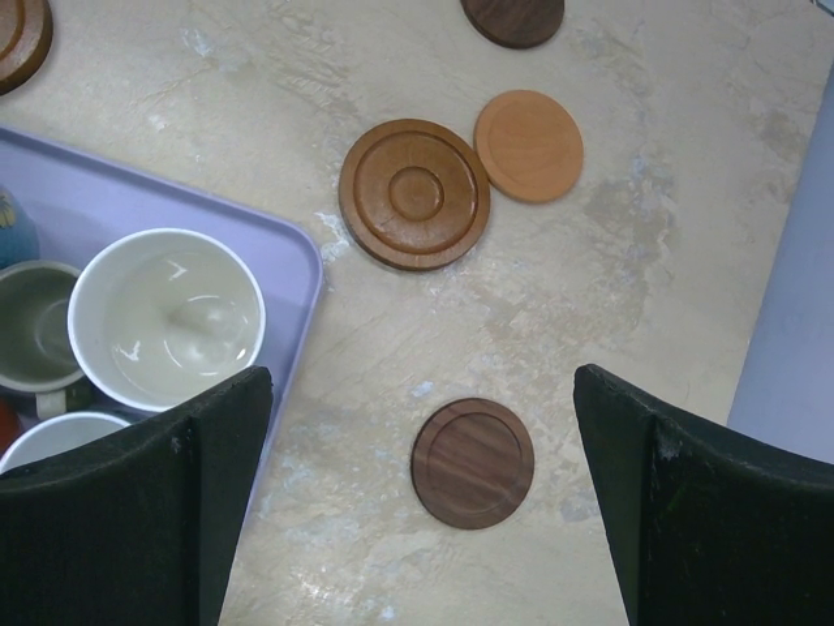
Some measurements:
[INFO] true width of the orange-brown coaster near 412,185 (cm): 11
[INFO] width of the dark coaster near 473,462 in scene (cm): 9
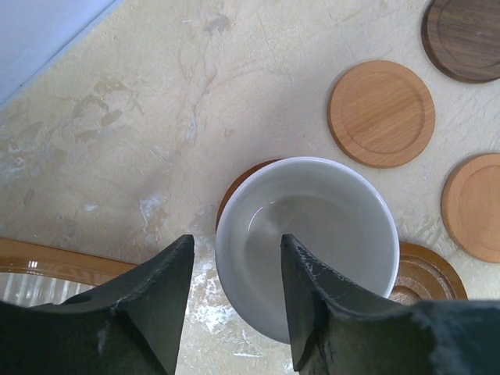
[INFO] true width of the light brown coaster near 380,117 (cm): 9
